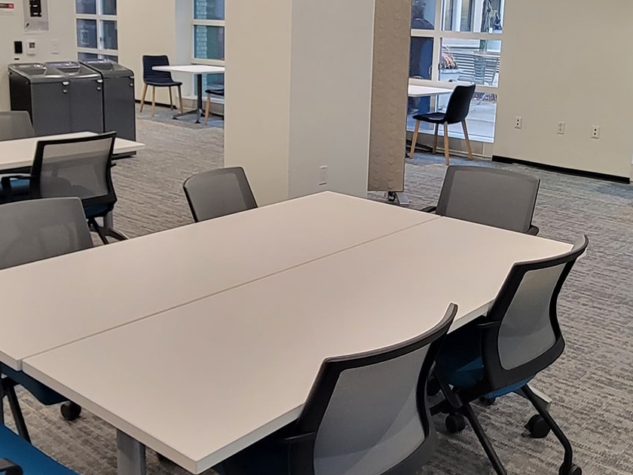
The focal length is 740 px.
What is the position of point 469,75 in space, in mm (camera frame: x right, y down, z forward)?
(1879, -2016, 9134)

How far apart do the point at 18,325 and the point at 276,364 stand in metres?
0.77

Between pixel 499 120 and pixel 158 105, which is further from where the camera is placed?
pixel 158 105

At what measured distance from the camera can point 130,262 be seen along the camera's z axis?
271 cm

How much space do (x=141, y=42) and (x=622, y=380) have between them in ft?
32.3

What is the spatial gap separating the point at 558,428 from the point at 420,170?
213 inches

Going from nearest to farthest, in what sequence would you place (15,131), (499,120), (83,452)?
(83,452)
(15,131)
(499,120)

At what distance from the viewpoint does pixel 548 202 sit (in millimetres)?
6934

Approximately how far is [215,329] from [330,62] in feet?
9.27

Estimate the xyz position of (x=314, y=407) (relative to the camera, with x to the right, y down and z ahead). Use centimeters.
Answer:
(-1, 39, 173)

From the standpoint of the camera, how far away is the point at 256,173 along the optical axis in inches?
186

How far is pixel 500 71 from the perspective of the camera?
8.50 meters

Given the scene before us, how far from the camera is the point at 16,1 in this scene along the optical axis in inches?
279

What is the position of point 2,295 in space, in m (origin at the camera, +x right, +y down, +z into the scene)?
(-1.01, 0.18, 2.32)

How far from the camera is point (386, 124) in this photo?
6.30m

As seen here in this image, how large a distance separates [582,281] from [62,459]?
351 centimetres

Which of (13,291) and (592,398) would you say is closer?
(13,291)

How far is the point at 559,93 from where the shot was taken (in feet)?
26.6

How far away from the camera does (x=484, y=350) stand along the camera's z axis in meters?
2.49

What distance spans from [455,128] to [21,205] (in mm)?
7195

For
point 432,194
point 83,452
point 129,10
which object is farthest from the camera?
point 129,10

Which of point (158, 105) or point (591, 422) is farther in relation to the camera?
point (158, 105)

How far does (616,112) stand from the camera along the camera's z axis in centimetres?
776
